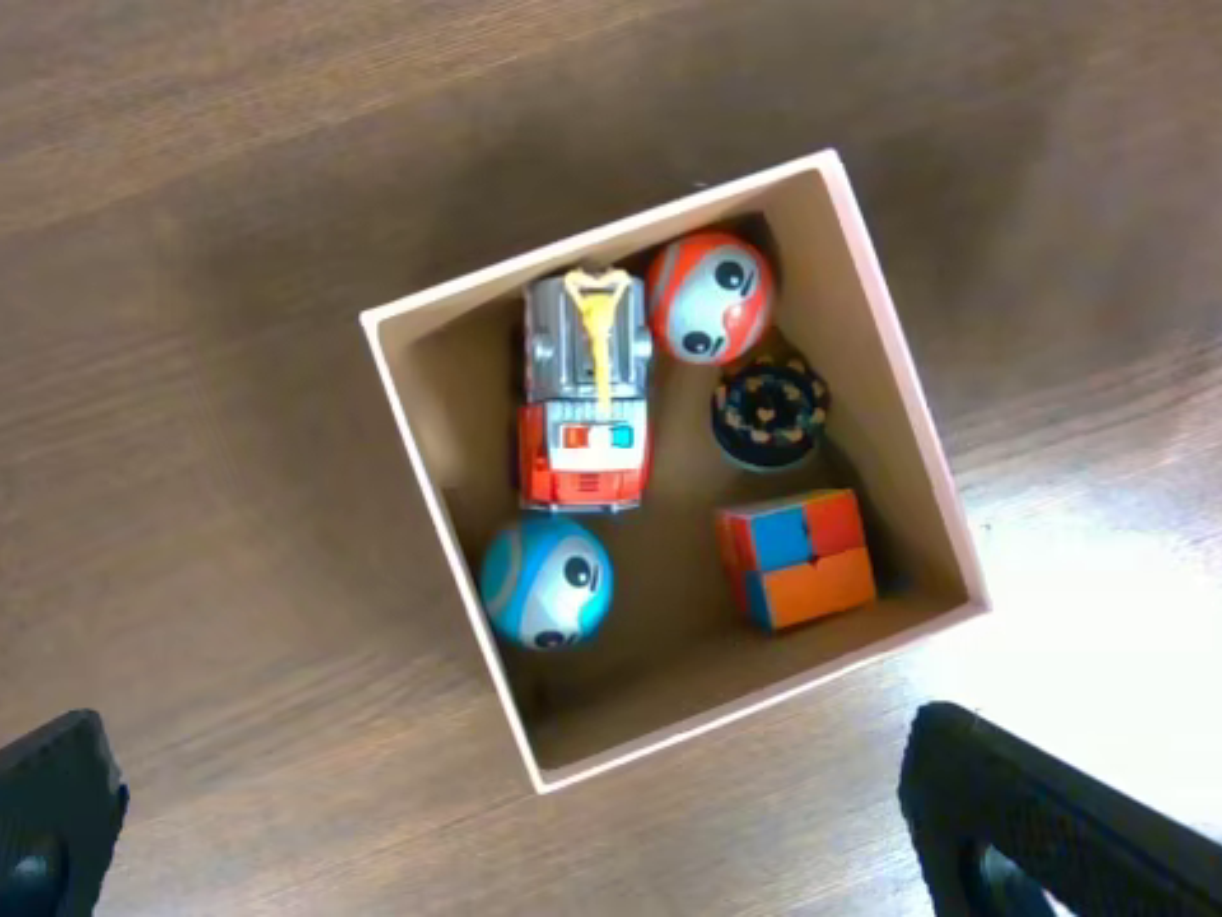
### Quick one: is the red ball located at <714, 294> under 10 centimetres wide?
Yes.

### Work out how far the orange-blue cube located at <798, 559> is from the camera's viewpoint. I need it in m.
0.36 metres.

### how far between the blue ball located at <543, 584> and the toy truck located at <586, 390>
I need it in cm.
8 centimetres.

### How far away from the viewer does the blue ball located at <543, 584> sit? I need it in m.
0.34 metres.

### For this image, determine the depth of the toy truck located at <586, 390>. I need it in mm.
333 millimetres.

